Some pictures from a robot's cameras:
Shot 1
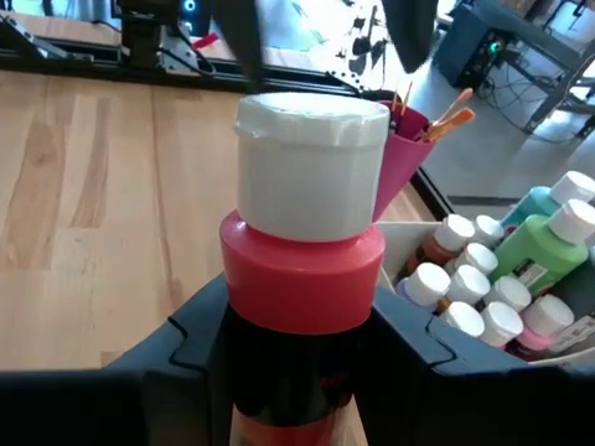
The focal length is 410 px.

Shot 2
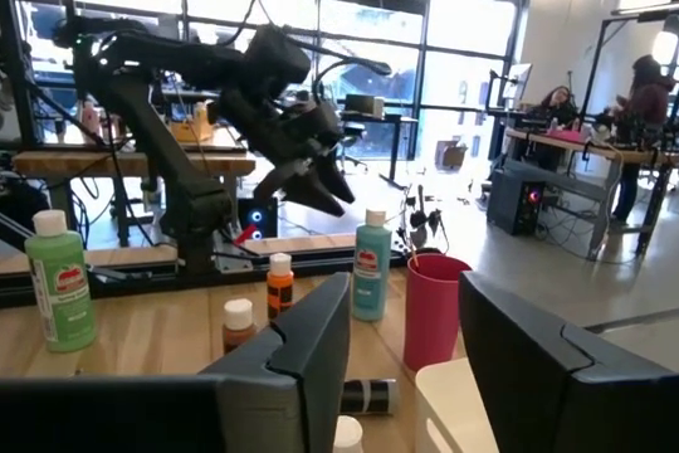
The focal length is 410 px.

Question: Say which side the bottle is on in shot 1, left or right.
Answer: right

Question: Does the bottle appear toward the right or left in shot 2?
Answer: left

